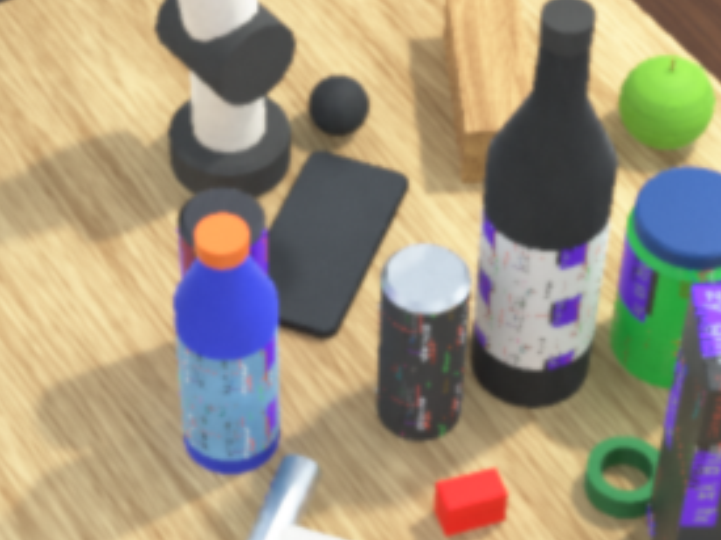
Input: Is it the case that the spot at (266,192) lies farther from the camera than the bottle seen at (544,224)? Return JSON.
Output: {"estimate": true}
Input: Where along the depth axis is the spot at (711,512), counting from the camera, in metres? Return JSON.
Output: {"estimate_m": 1.25}
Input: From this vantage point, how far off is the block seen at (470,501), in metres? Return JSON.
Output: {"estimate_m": 1.34}
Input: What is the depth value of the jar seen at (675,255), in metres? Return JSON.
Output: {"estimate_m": 1.34}
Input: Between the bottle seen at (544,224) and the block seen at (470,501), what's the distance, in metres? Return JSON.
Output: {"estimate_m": 0.17}
